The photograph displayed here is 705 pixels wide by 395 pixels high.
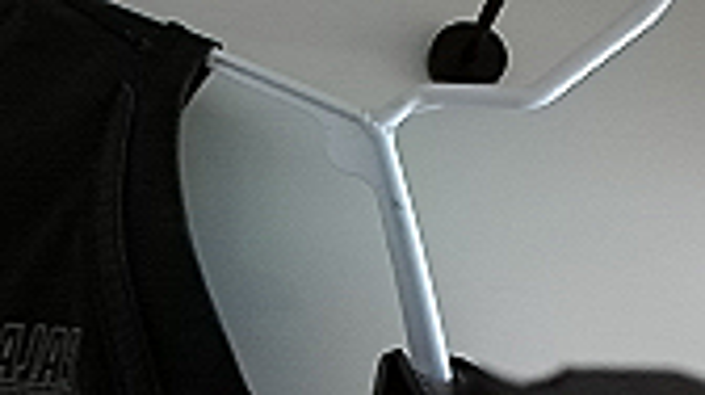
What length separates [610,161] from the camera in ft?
0.716

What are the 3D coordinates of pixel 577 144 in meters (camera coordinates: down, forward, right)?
(-0.037, 0.221, 0.135)

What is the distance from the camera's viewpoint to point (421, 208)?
0.216 m

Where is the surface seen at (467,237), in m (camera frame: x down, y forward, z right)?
(0.017, 0.211, 0.068)

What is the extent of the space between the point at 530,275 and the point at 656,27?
0.587 ft

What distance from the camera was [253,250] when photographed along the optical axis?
21.2 centimetres

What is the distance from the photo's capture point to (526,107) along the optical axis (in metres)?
0.224

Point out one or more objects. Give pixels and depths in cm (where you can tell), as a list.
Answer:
- peg (467, 48): 22.4 cm
- white hanger (400, 212)
- black garment (86, 212)

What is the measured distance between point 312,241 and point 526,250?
120 mm

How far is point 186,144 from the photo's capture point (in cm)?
22.9

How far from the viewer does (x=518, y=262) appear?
208 mm

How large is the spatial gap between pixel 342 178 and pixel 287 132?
0.146ft

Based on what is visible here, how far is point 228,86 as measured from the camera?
236mm

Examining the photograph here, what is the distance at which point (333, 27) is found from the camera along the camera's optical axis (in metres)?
0.246

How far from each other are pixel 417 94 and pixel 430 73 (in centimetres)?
1.7
